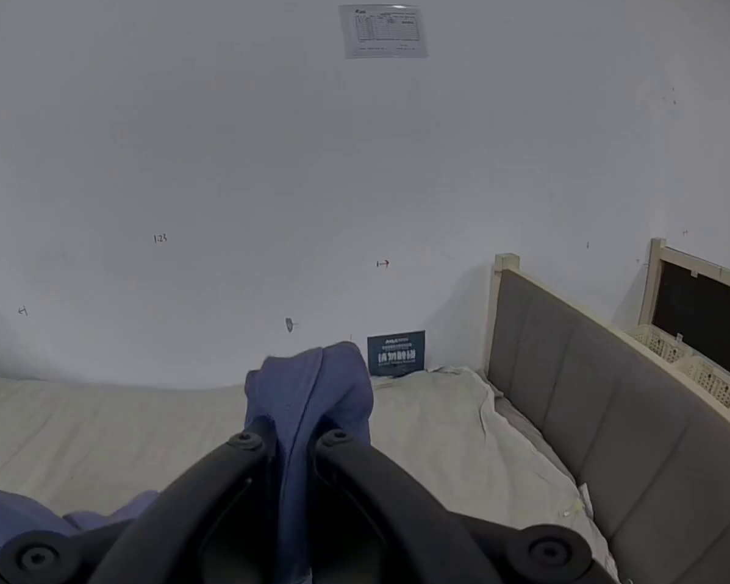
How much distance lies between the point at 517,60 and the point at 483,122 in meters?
0.250

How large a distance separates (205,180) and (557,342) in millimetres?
924

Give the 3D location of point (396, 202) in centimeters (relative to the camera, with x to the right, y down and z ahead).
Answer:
(8.8, -24.0, 91.7)

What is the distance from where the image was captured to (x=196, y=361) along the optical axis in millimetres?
966

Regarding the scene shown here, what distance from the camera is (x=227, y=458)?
0.075 m

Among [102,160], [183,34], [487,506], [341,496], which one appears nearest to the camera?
[341,496]

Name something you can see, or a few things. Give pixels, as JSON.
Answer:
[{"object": "shirt", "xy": [305, 405]}, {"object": "grey padded headboard", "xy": [594, 419]}]

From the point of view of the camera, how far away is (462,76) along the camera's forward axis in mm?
833

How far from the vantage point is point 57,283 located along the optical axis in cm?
80.7

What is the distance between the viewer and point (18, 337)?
0.831 meters

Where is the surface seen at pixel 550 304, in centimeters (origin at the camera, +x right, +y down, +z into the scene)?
(41.2, 3.2, 70.8)

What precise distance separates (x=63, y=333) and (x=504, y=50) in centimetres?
169.2

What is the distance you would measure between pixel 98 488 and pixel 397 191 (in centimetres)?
103.7

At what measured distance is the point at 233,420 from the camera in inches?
32.10

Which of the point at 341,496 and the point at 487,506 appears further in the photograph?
the point at 487,506

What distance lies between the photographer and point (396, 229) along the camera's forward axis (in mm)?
941

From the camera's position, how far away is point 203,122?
0.758 meters

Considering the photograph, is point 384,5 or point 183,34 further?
point 384,5
